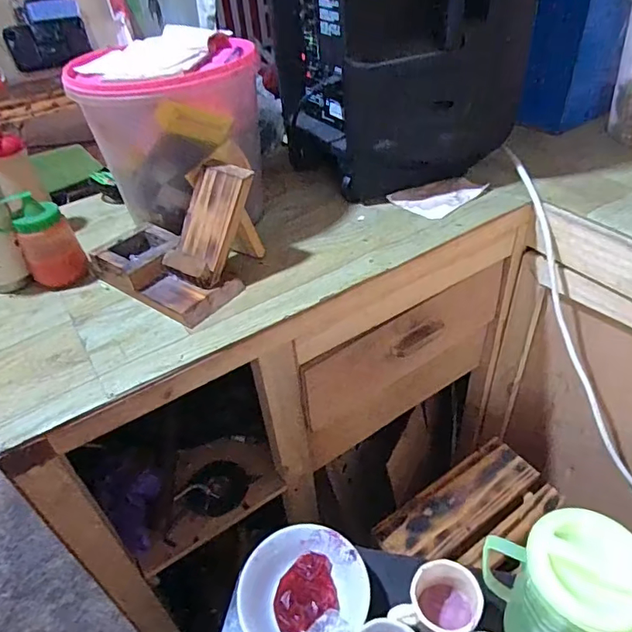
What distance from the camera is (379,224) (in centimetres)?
74.7

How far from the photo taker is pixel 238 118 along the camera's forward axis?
0.677m

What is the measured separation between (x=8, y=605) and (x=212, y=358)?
135.1cm

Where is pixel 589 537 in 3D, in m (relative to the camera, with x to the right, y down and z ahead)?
(0.256, 0.208, 0.462)

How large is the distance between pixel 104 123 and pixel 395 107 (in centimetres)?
39.1

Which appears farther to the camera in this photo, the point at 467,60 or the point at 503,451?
the point at 503,451

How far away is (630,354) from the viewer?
0.756 metres

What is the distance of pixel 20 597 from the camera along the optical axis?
1404mm

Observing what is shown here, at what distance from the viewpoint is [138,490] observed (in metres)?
0.721

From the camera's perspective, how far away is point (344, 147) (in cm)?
75.4

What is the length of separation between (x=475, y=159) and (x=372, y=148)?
0.185 metres

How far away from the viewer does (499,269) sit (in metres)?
0.830

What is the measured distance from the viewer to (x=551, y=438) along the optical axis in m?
0.965

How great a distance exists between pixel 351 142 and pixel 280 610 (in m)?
0.644

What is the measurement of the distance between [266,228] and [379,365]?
27.6cm

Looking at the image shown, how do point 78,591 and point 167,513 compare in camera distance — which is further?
point 78,591

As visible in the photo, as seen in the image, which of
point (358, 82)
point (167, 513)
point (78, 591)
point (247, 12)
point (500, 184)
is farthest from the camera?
point (78, 591)

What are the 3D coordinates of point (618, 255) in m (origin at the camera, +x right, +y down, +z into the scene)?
(0.420, -0.084, 0.683)

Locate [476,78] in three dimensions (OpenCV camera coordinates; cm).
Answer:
(23.0, -33.9, 70.3)

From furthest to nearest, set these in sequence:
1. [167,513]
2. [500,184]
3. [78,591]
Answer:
[78,591] → [500,184] → [167,513]

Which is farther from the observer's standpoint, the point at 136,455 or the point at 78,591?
the point at 78,591

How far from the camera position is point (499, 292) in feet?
2.840

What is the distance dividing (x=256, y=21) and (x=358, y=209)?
0.600 metres
